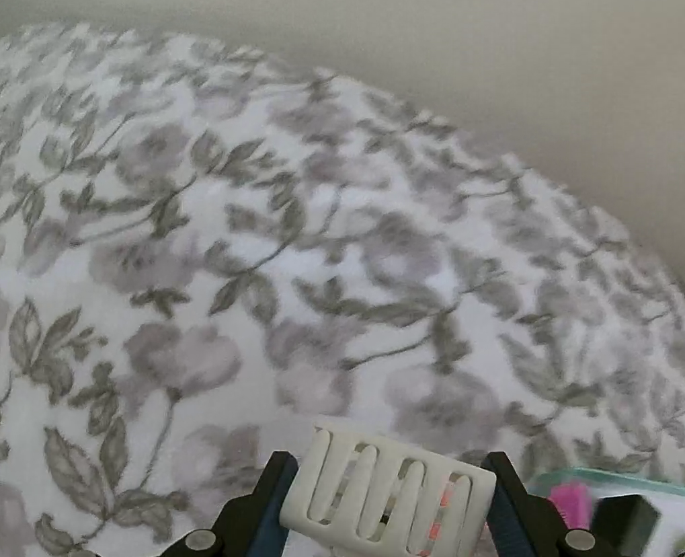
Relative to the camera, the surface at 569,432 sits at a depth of 233 millimetres.
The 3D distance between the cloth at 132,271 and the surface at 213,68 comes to 250 millimetres.
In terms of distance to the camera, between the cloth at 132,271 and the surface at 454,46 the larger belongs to the surface at 454,46.
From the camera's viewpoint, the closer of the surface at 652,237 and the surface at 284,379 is the surface at 284,379.
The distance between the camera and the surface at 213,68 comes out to 370 millimetres.
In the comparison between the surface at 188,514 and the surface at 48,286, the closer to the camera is the surface at 188,514.
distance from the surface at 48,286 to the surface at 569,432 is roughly 358 millimetres
